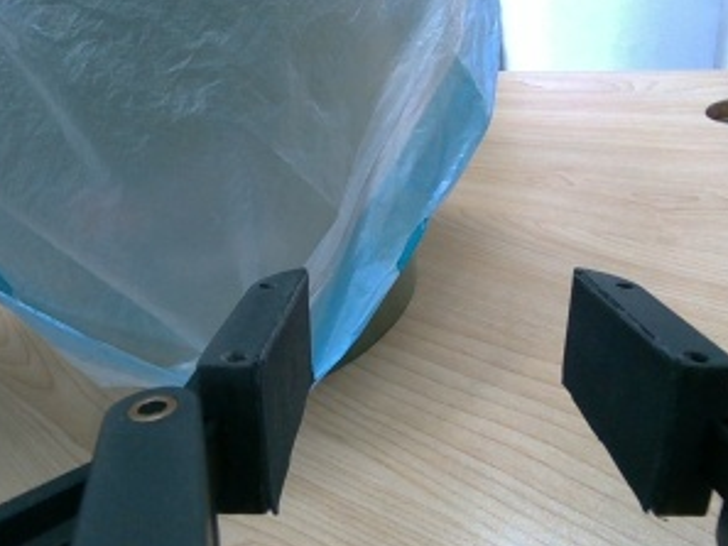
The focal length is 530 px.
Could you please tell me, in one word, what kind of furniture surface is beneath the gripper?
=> Table
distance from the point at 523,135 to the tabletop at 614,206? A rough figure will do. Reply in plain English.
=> They're about 13 centimetres apart.
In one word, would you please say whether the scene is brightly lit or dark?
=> Bright
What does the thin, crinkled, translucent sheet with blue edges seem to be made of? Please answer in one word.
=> Plastic
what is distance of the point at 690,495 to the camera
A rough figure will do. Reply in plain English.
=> Its depth is about 7 centimetres.
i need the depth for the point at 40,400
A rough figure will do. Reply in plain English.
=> About 30 centimetres from the camera.
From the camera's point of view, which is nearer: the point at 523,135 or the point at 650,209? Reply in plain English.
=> The point at 650,209 is closest.
